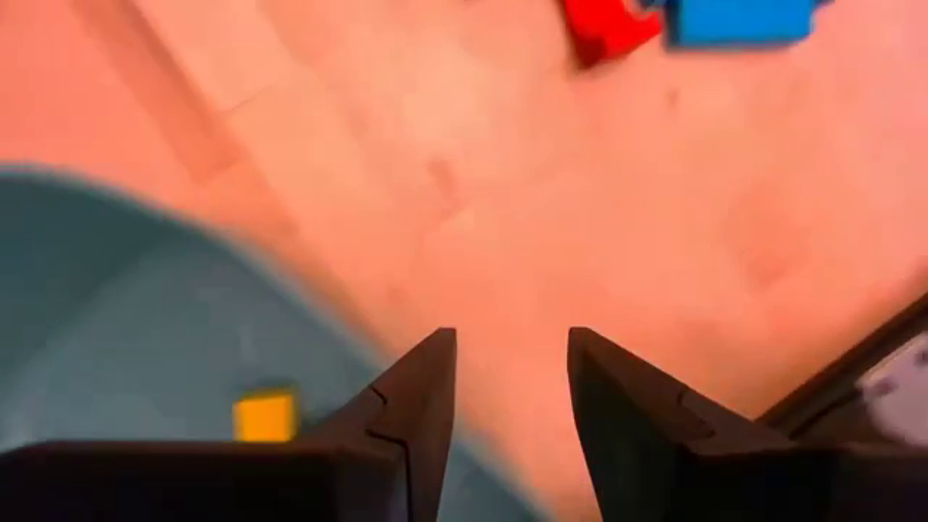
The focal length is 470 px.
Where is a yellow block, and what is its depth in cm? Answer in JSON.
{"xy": [266, 411], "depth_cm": 22.3}
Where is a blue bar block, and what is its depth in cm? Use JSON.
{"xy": [714, 22], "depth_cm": 23.5}
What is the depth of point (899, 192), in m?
0.28
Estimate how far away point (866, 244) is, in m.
0.28
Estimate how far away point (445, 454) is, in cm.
9.0
